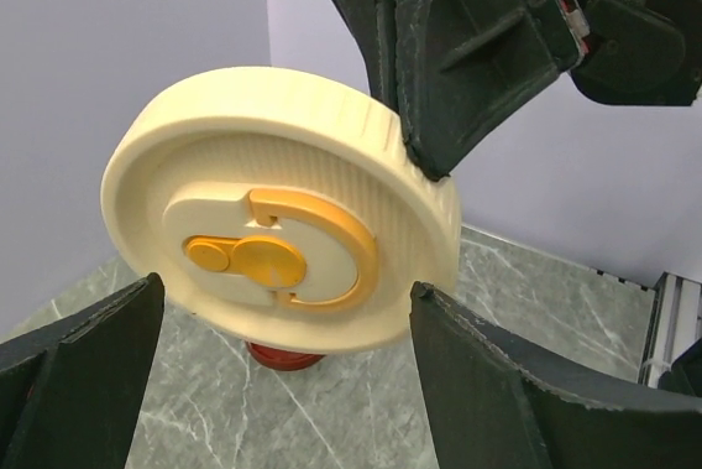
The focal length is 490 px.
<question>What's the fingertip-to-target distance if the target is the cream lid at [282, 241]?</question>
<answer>1.6 cm.</answer>
